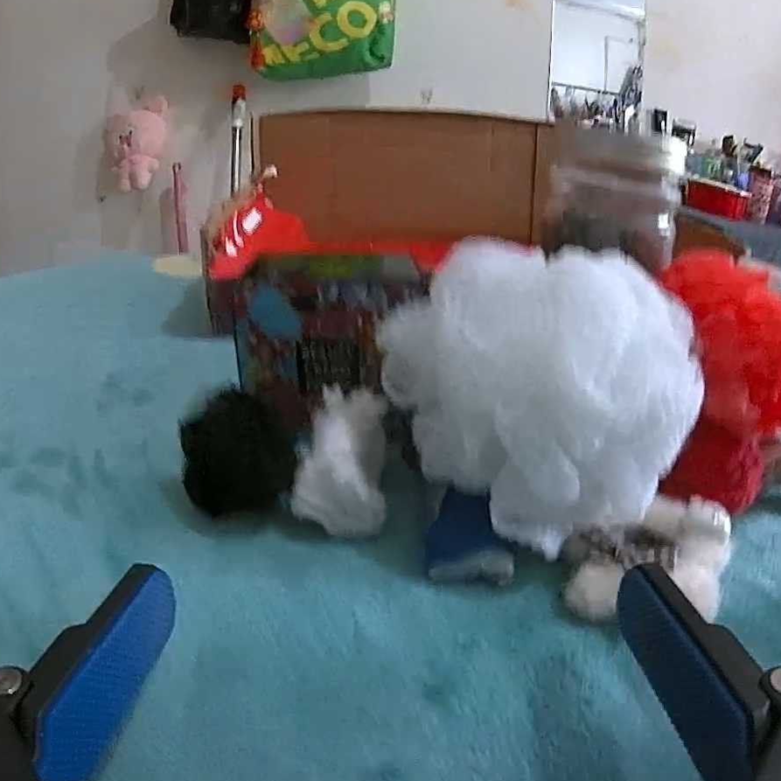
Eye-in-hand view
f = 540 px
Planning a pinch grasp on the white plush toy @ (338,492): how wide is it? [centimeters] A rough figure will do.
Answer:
3
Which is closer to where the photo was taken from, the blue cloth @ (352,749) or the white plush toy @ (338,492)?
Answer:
blue cloth
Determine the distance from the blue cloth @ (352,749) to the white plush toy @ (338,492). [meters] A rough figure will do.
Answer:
0.07
